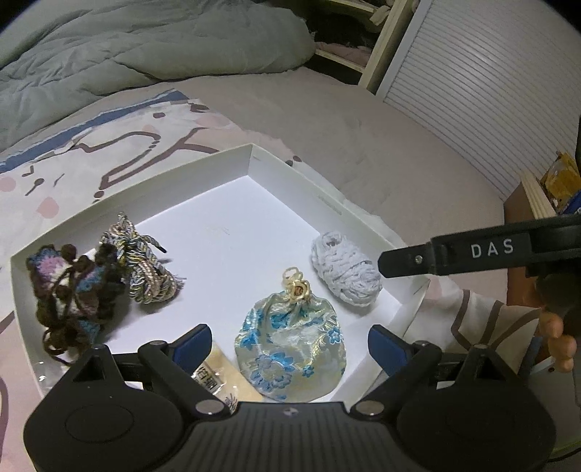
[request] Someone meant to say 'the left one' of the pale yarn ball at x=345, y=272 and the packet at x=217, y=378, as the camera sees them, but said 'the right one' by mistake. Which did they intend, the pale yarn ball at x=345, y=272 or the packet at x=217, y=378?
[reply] the packet
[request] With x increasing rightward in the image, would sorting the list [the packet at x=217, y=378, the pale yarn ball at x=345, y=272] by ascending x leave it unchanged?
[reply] yes
